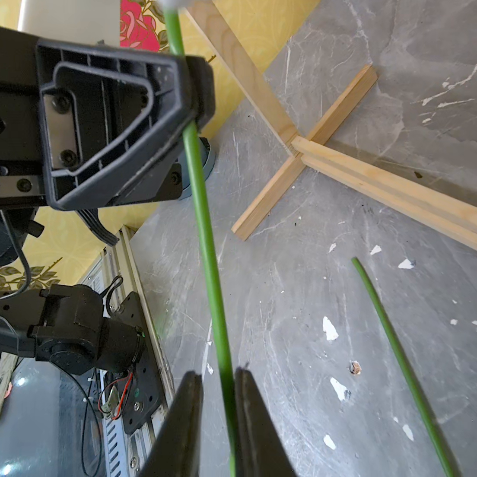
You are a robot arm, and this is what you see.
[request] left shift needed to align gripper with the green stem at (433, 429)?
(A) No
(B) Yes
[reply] A
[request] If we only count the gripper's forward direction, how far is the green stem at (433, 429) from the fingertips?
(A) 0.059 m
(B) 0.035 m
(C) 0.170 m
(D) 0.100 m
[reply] A
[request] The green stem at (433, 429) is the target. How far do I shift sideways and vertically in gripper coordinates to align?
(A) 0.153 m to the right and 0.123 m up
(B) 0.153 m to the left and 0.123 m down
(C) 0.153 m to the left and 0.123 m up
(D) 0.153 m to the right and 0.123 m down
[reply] D
